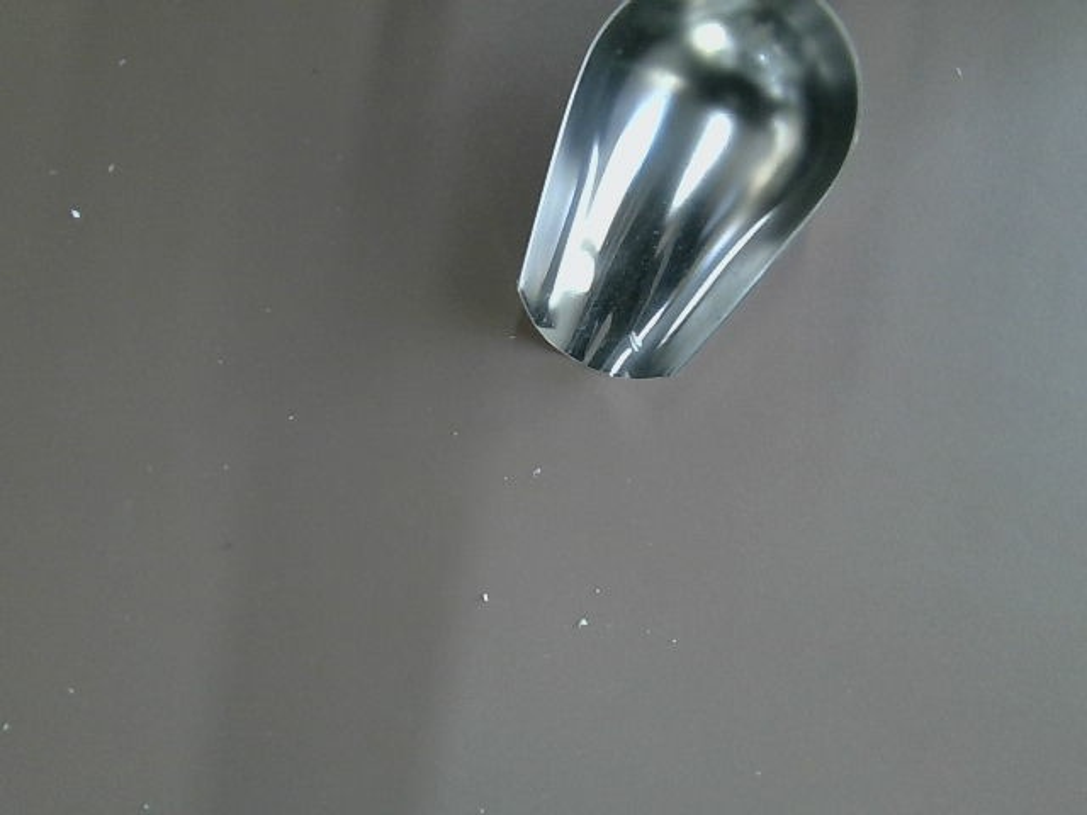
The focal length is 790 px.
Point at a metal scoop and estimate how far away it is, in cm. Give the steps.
Pixel: (710, 123)
Edge pixels: (561, 131), (805, 220)
Size in the image = √((805 - 561)² + (220 - 131)²) = 260 px
Actual size ≈ 9.3 cm
Depth = focal length · actual size / size in the image = 790 · 9.3 / 260 = 28.3 cm
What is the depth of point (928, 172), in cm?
30.4
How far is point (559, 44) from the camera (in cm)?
30.6
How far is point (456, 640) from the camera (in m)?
0.314
